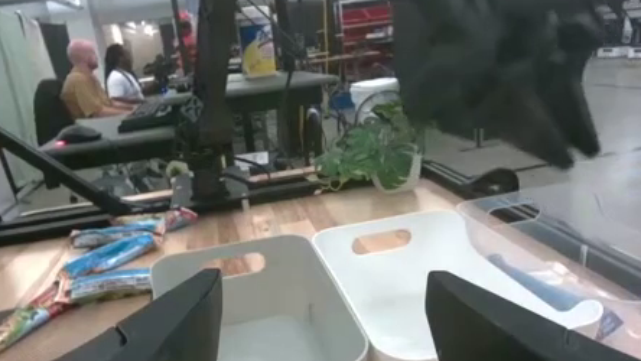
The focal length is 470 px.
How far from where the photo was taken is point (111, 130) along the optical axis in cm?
124.0

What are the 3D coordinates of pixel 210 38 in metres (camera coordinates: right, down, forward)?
(-0.148, -0.189, 0.619)

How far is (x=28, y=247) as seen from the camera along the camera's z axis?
665mm

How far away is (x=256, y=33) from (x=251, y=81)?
18.5 cm

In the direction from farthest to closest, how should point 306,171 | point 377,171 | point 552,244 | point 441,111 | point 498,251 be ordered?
point 306,171
point 377,171
point 552,244
point 498,251
point 441,111

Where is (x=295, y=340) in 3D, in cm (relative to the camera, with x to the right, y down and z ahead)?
(-2.3, 14.3, 41.0)

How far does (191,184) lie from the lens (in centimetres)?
75.2

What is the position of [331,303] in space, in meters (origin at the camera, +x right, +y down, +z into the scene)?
(0.008, 0.095, 0.355)

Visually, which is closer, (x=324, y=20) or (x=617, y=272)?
(x=617, y=272)

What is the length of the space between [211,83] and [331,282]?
0.416m

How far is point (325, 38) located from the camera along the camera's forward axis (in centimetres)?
324.5

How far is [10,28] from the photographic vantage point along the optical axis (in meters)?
3.198

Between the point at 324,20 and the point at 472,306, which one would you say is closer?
the point at 472,306

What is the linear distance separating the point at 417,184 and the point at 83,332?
20.94 inches

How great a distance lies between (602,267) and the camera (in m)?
0.459

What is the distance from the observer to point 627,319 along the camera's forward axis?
385 millimetres

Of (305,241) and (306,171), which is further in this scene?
(306,171)

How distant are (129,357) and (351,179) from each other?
731 mm

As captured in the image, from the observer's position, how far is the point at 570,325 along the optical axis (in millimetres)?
281

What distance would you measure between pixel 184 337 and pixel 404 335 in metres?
0.354

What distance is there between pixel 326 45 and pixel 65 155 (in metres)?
2.403

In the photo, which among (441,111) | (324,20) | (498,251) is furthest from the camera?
(324,20)

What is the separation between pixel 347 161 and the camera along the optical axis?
731 millimetres
